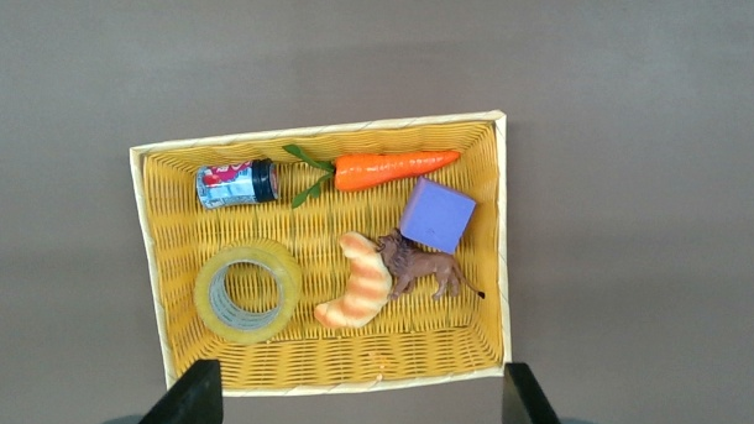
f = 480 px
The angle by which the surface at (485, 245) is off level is 68°.
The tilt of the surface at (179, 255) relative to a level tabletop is 72°.
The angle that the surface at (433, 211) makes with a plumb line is 89°.
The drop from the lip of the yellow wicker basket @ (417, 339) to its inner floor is 6 centimetres.
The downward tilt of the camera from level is 81°.
